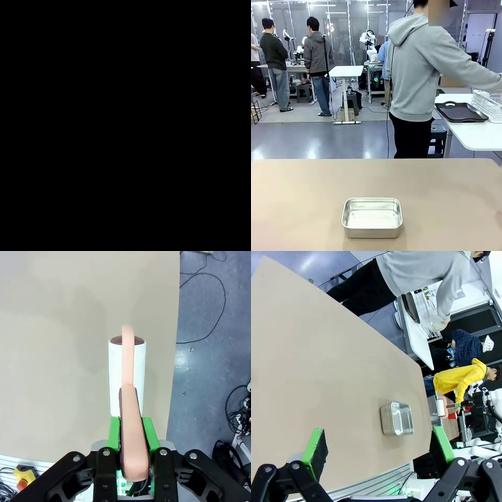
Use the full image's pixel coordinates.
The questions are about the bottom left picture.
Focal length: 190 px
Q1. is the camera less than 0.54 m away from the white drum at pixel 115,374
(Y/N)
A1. Y.

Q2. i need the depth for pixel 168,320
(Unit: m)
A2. 0.32 m.

